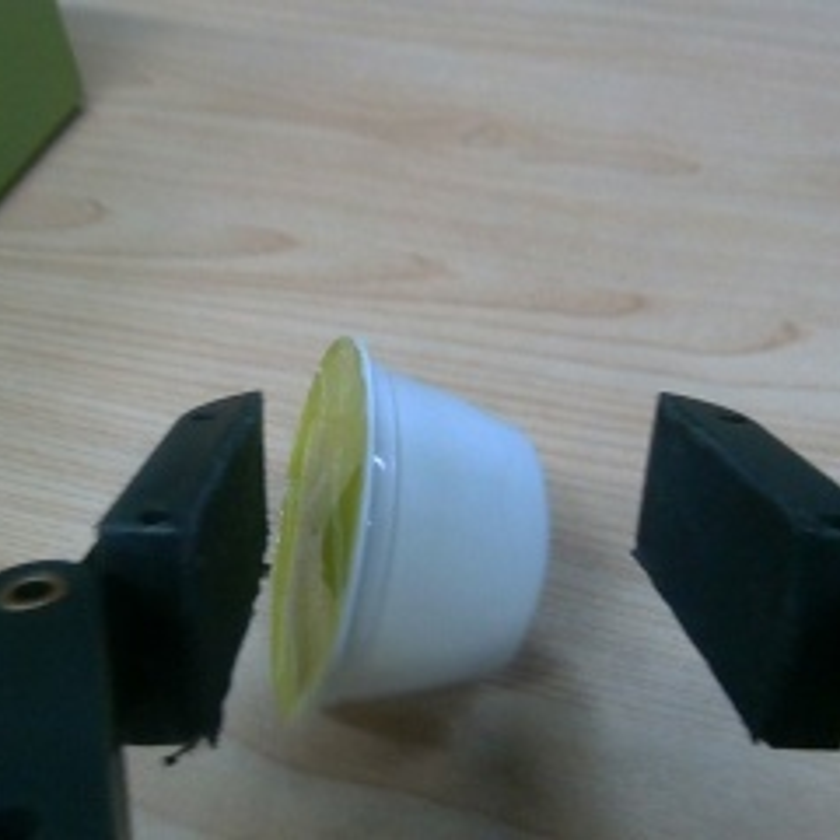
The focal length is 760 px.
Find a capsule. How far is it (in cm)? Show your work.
Position in the image: (421, 533)
Edge pixels: (385, 693), (439, 390)
Apparent size = sqrt((439 - 385)^2 + (693 - 390)^2) = 308 px
Actual size: about 4.1 cm
Depth = focal length * actual size / apparent size = 760 * 4.1 / 308 = 10.1 cm
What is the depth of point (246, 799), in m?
0.11
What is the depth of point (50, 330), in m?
0.17
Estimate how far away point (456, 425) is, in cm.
10.3
